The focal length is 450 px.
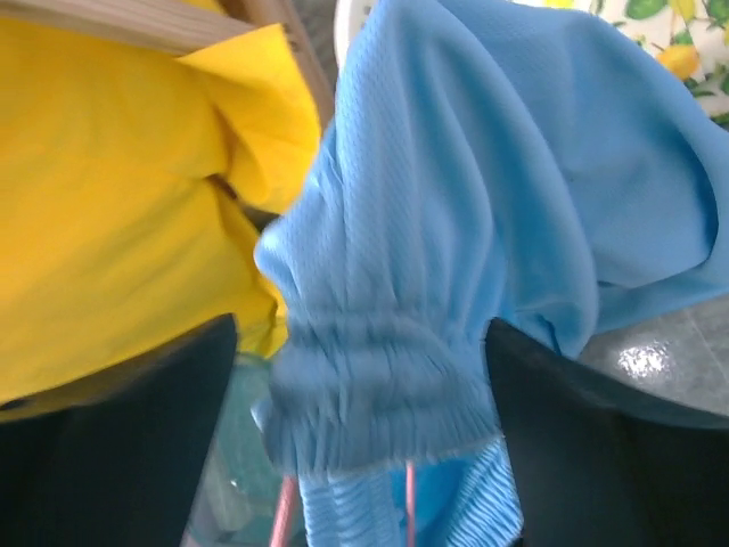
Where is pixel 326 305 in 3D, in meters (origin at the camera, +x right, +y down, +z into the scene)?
(-0.014, 0.011, 0.136)

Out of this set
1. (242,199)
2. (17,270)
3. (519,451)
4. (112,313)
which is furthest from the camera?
(242,199)

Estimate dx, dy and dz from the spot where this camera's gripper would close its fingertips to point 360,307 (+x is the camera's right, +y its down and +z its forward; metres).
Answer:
(0.001, -0.007, -0.011)

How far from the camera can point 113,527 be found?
0.082 m

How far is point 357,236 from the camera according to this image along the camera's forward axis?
13.5cm

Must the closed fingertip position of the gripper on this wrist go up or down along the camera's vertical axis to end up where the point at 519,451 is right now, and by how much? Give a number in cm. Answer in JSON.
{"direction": "down", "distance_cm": 2.7}

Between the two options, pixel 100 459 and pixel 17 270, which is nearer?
pixel 100 459

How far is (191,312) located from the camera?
46.5cm

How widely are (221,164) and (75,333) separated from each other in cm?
20.7

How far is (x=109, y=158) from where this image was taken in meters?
0.385

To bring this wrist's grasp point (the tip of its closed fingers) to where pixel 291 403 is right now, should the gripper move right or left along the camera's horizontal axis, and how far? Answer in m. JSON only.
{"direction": "left", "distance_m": 0.019}

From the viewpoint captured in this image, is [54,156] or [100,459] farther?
[54,156]

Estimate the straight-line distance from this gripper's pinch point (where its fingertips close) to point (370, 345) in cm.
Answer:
1.2

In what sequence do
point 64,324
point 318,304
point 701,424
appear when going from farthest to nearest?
1. point 64,324
2. point 318,304
3. point 701,424

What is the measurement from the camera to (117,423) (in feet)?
0.267

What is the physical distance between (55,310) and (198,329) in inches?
11.81

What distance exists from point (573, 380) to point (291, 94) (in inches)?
14.25

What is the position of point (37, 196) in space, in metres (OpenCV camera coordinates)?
(-0.263, -0.058, 0.346)

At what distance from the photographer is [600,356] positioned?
33.8cm

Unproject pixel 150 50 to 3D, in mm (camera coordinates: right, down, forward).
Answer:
(-198, -196, 396)

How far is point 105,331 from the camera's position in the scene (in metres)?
0.383

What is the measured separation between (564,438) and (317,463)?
7.4 cm

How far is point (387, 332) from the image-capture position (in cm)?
14.1

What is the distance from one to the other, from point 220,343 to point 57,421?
0.066 meters

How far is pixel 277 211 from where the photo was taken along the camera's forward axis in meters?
0.468

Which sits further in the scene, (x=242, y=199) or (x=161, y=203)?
(x=242, y=199)

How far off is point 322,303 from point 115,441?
0.067 metres
